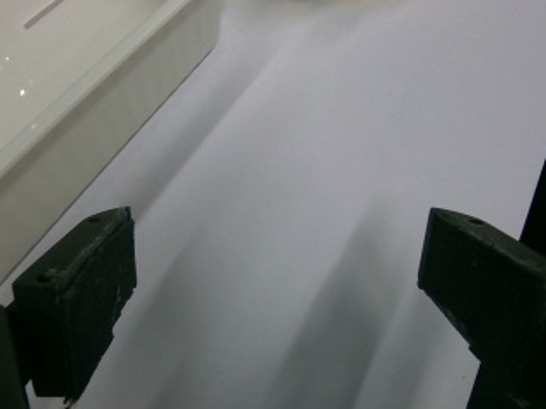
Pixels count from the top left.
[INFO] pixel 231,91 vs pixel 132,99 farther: pixel 231,91
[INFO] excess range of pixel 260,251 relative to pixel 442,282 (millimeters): 33
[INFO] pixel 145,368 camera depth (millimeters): 105
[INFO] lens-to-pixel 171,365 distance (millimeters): 106
